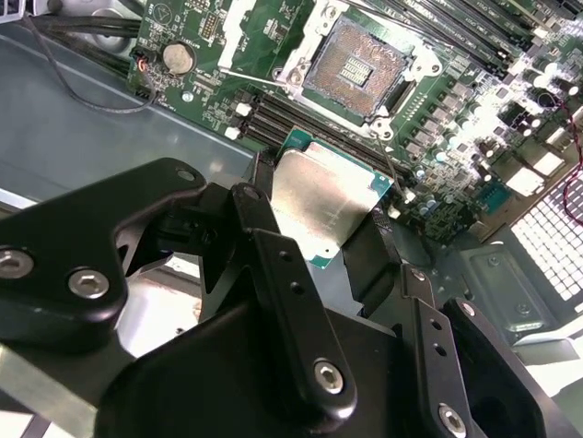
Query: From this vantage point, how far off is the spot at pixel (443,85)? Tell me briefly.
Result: From the viewpoint of this photo, the spot at pixel (443,85) is 259mm away.
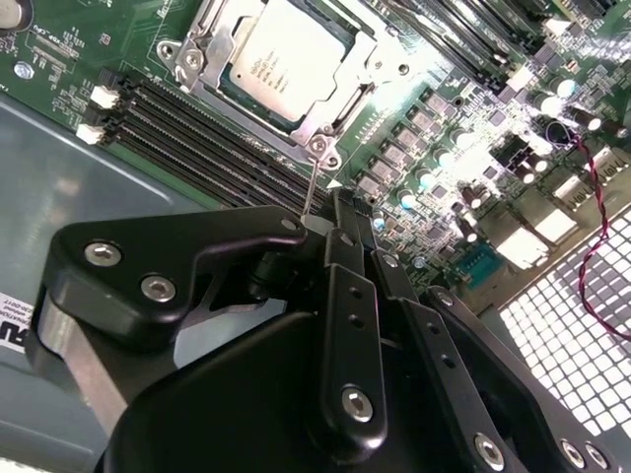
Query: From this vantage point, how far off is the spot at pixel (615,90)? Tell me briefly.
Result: From the viewpoint of this photo, the spot at pixel (615,90) is 187mm away.
